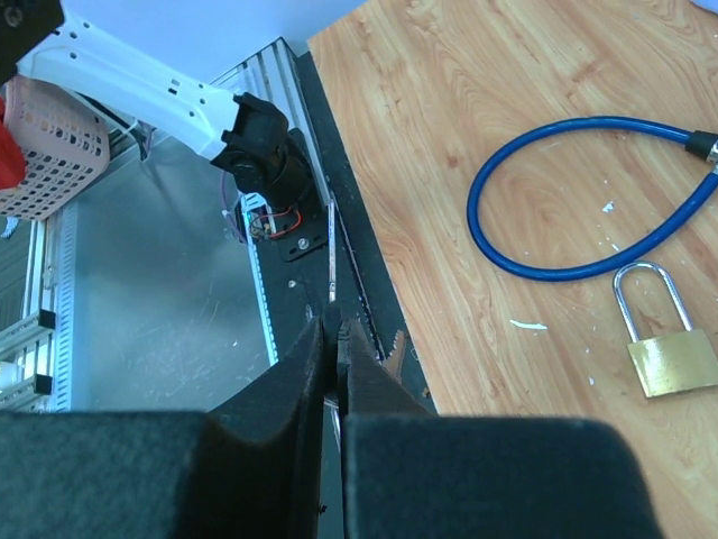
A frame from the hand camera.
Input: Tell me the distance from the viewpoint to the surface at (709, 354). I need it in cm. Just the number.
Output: 37.2
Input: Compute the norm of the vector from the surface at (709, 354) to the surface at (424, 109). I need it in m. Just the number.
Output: 0.399
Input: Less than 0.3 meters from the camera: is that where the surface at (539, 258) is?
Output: No
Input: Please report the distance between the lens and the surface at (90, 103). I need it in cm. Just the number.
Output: 77.2
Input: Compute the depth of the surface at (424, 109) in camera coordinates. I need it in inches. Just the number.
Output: 23.7
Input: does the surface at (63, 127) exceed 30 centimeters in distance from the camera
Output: Yes
